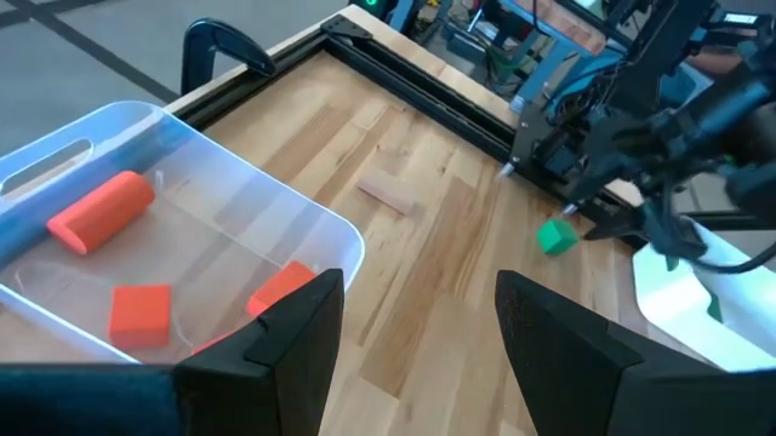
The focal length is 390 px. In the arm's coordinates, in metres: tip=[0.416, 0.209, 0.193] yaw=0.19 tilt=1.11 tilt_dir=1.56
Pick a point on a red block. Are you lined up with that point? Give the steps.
Red block: pixel (138, 328)
Where the gripper would land if it went straight down: below the image
Error right in the image: about -0.103 m
Error up in the image: about 0.047 m
Image right, in the arm's axes = (cos(yaw), sin(yaw)) = (cos(0.19), sin(0.19)) = (0.982, 0.189)
Image up, in the arm's axes = (-sin(yaw), cos(yaw)) = (-0.189, 0.982)
Move = error right * image right + error up * image up = -0.103 * (0.982, 0.189) + 0.047 * (-0.189, 0.982) = (-0.110, 0.027) m
Target = tip + move = (0.416, 0.209) + (-0.110, 0.027) = (0.306, 0.236) m
Distance to move = sqrt((-0.110)^2 + 0.027^2) = 0.113 m
Lined up (within 0.02 m)? 0.113 >= 0.02, so no
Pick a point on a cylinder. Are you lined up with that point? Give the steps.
Cylinder: pixel (103, 212)
Where the gripper would land if it went straight down: below the image
Error right in the image: about -0.154 m
Error up in the image: about 0.122 m
Image right, in the arm's axes = (cos(yaw), sin(yaw)) = (cos(0.19), sin(0.19)) = (0.982, 0.189)
Image up, in the arm's axes = (-sin(yaw), cos(yaw)) = (-0.189, 0.982)
Move = error right * image right + error up * image up = -0.154 * (0.982, 0.189) + 0.122 * (-0.189, 0.982) = (-0.174, 0.091) m
Target = tip + move = (0.416, 0.209) + (-0.174, 0.091) = (0.242, 0.300) m
Distance to move = sqrt((-0.174)^2 + 0.091^2) = 0.196 m
Lined up (within 0.02 m)? 0.196 >= 0.02, so no
